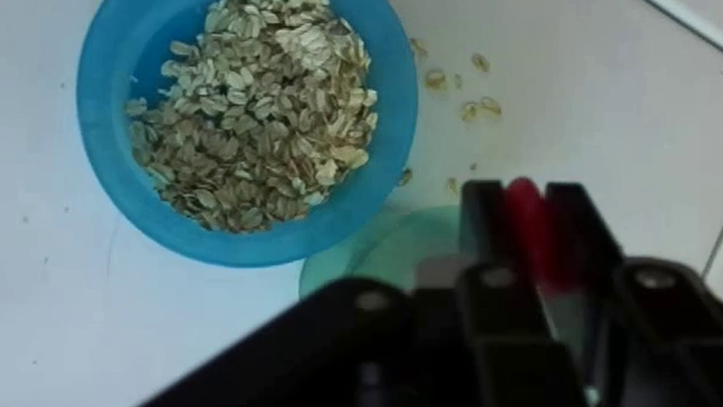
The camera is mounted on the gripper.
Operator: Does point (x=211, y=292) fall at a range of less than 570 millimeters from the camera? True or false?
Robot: True.
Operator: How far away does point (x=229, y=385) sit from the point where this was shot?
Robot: About 10.3 centimeters.
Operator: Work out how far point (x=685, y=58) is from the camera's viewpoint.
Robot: About 41.1 centimeters.
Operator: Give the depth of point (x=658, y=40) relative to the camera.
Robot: About 40.6 centimeters.
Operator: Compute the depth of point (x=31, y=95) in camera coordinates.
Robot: About 32.8 centimeters.
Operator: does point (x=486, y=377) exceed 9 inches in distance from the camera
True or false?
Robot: False.
